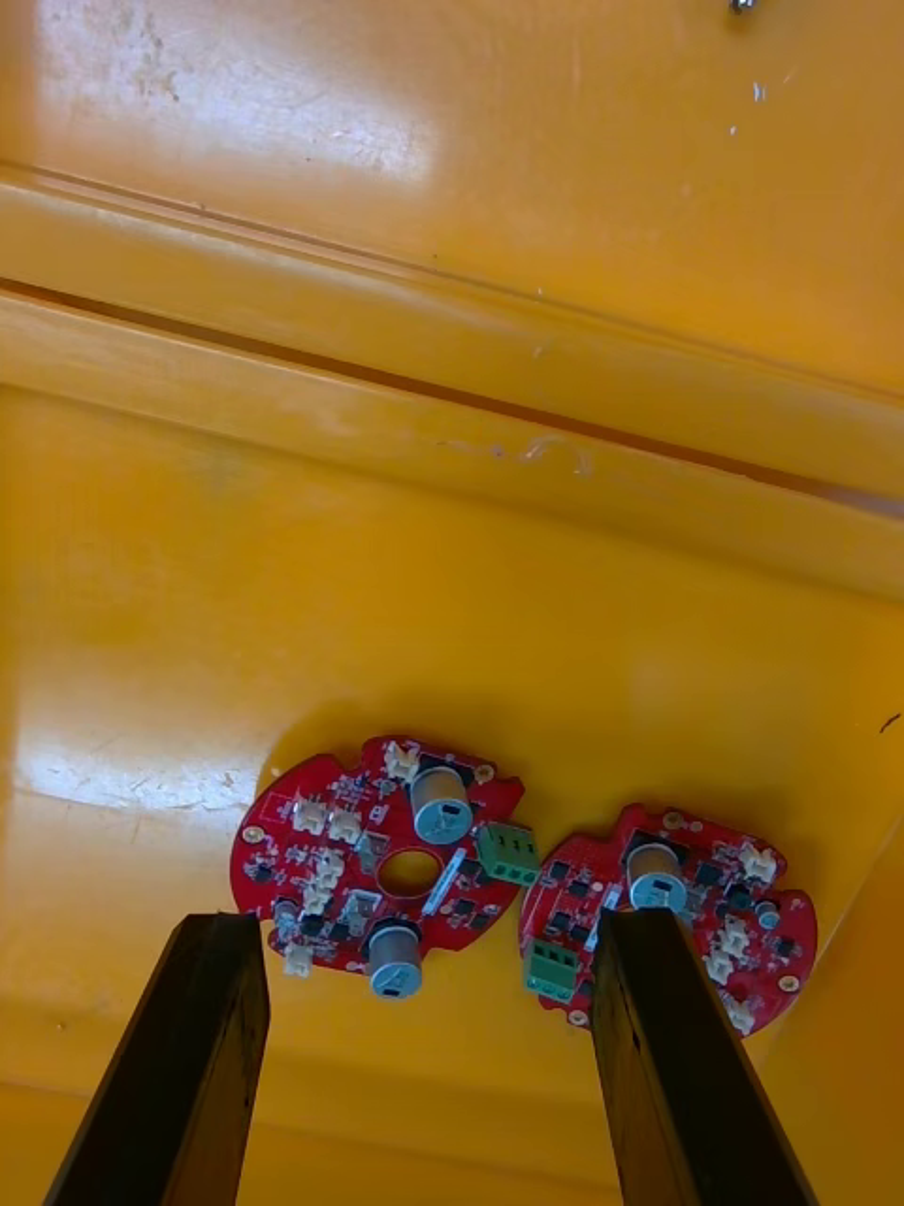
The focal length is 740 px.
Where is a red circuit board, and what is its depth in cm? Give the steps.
Location: (268, 856)
Edges: (235, 846), (477, 860)
Span in pixels = √((477 − 235)² + (860 − 846)²) = 242 px
True span ≈ 7.3 cm
Depth = focal length × true span ÷ span in pixels = 740 × 7.3 ÷ 242 = 22.3 cm
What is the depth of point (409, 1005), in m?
0.259
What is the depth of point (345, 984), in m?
0.255
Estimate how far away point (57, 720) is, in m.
0.220
